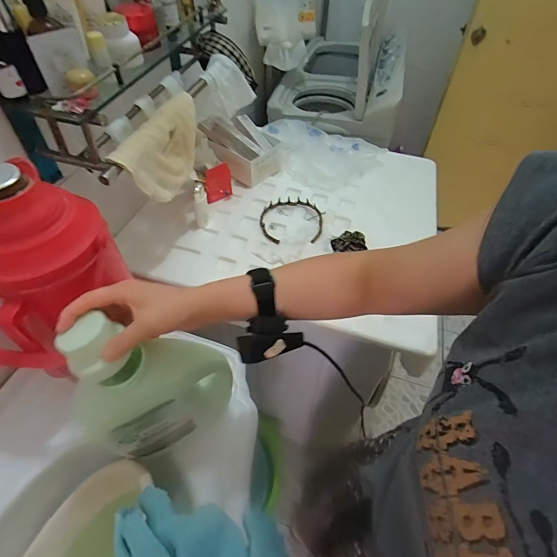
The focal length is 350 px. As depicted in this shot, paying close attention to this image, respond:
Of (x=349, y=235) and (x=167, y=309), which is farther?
(x=349, y=235)

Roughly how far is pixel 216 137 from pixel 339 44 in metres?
1.261

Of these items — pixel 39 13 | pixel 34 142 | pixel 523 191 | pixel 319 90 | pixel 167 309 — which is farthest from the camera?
pixel 319 90

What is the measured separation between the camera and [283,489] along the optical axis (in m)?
1.222

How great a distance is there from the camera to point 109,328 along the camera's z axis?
0.365 metres

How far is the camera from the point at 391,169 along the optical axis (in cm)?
96.1

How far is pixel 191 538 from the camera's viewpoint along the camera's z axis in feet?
0.982

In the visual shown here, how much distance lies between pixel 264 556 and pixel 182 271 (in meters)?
0.528

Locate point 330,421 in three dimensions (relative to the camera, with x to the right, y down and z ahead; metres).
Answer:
(0.181, 0.486, 1.278)

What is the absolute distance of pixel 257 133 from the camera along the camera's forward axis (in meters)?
0.902

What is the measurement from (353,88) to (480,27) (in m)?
0.547

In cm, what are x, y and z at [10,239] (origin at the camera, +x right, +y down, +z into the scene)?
(-30.0, -4.5, 39.4)

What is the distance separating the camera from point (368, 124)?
44.10 inches

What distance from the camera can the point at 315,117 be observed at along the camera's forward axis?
114.2 cm

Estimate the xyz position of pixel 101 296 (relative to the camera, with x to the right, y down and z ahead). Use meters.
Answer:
(-0.177, 0.016, 0.357)

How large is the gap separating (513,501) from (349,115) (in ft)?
3.782

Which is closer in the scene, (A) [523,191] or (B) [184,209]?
(A) [523,191]

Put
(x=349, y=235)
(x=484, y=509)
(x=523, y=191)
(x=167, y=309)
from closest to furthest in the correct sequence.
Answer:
1. (x=484, y=509)
2. (x=523, y=191)
3. (x=167, y=309)
4. (x=349, y=235)

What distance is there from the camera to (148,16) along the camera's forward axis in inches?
20.97

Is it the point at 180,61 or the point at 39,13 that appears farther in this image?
the point at 180,61

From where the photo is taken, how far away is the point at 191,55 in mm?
790

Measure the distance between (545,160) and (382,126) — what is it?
3.209 feet

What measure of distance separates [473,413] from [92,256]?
1.379 feet
